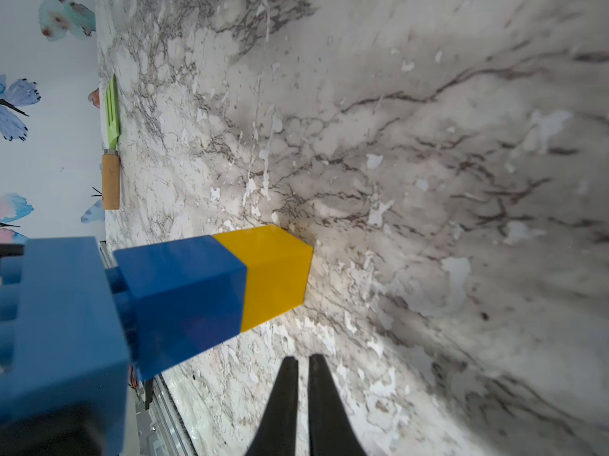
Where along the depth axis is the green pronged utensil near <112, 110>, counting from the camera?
Approx. 383 mm.

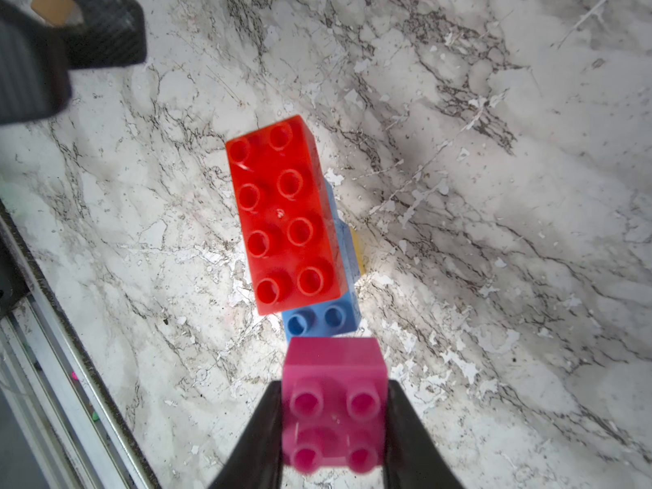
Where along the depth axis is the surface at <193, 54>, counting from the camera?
Approx. 243 mm.

